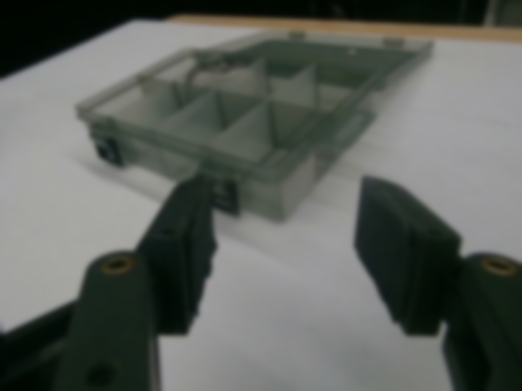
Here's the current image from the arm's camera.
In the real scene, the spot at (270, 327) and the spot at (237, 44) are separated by 388 millimetres, point to point.
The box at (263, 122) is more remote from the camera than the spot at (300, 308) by 72 millimetres.
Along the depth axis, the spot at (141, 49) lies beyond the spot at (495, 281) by 432 millimetres.
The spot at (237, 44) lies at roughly 453 millimetres from the camera.
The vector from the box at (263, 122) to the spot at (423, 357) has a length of 162 millimetres.
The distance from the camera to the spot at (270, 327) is 161 millimetres.
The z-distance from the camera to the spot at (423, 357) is 143 millimetres.
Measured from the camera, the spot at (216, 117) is 270 millimetres away.
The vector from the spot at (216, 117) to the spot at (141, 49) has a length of 301 millimetres.
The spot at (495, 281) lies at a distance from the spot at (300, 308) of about 112 millimetres.
